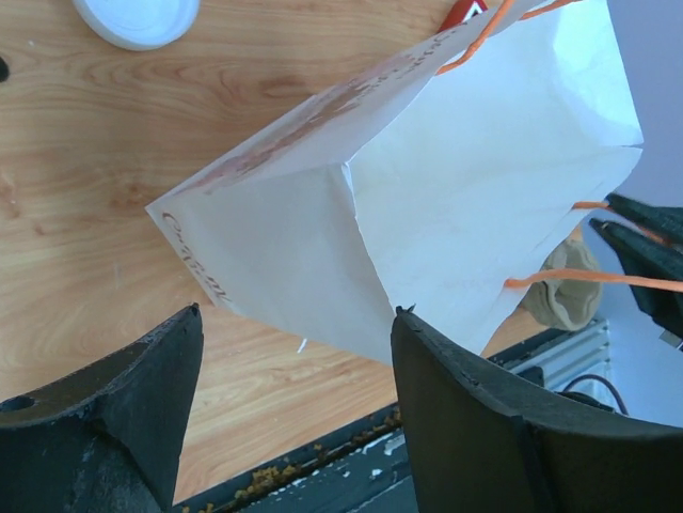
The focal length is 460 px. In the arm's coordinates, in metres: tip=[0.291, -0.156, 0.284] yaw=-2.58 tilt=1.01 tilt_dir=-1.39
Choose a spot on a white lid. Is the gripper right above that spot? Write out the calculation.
White lid: pixel (140, 24)
Going straight down, the gripper lands at: (128, 284)
Gap right in the picture ≈ -0.004 m
Gap up in the picture ≈ 0.200 m
Picture right, in the arm's axes = (cos(yaw), sin(yaw)) = (cos(-2.58), sin(-2.58)) = (-0.846, -0.533)
Picture up, in the arm's axes = (-sin(yaw), cos(yaw)) = (0.533, -0.846)
Move = gap right × picture right + gap up × picture up = -0.004 × (-0.846, -0.533) + 0.200 × (0.533, -0.846) = (0.110, -0.167) m
New position = tip + move = (0.291, -0.156) + (0.110, -0.167) = (0.401, -0.323) m
Distance to move = √(0.110² + (-0.167)²) = 0.200 m
Lined up (within 0.02 m)? 0.200 ≥ 0.02, so no
